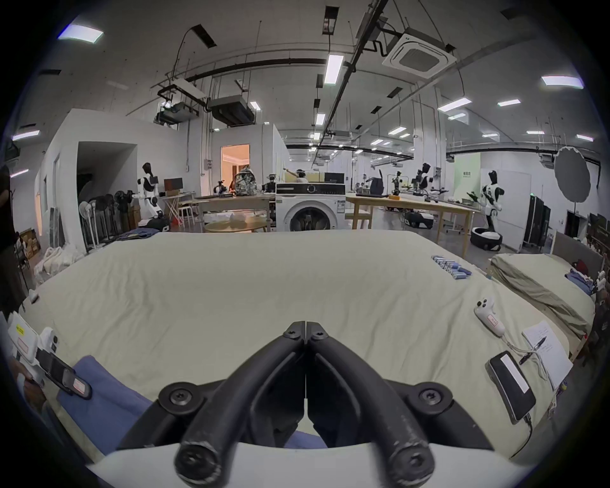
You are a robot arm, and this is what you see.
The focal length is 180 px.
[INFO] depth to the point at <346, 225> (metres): 1.57
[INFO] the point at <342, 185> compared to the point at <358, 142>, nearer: point at <342, 185>
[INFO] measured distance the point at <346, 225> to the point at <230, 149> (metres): 6.48
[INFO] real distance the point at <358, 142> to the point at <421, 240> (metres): 8.71
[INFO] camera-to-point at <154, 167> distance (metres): 3.78
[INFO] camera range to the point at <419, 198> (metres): 1.73
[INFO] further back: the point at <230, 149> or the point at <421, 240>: point at <230, 149>
